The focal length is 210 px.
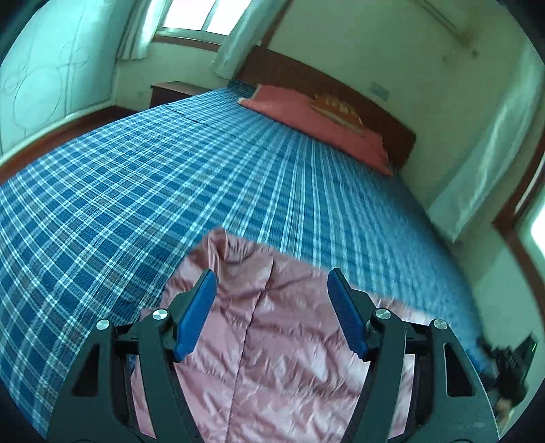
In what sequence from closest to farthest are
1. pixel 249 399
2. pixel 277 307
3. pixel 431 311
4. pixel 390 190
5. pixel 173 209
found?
pixel 249 399 < pixel 277 307 < pixel 173 209 < pixel 431 311 < pixel 390 190

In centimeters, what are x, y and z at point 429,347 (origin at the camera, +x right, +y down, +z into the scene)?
(6.0, 4.7, 5.2)

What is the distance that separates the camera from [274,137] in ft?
2.641

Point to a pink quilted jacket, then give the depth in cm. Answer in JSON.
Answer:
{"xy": [272, 340], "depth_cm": 21.5}

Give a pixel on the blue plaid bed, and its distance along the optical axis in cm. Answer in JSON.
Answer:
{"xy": [136, 190], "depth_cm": 31.3}

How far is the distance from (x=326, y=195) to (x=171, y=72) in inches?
69.52

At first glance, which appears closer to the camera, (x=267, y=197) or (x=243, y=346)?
(x=243, y=346)

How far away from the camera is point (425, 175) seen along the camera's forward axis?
4.098 feet

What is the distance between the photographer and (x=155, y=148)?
42.5cm

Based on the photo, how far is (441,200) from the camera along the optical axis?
677 millimetres

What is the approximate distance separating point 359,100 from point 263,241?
1.499 metres

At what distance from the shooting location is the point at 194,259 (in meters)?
0.245

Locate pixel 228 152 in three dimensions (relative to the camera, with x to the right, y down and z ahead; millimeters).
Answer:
(-119, -193, 549)

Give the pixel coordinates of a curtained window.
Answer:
(193, 17)

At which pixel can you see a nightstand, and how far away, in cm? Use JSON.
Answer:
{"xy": [170, 90], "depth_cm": 114.3}

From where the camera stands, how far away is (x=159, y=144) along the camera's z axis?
0.440 meters

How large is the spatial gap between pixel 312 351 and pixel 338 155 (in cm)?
96.3

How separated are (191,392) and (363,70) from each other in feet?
6.220

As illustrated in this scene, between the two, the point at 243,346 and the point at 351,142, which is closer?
the point at 243,346

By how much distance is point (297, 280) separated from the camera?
0.282 metres

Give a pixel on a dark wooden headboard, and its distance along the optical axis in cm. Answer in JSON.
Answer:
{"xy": [340, 91], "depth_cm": 128.6}

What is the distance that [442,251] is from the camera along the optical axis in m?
0.753
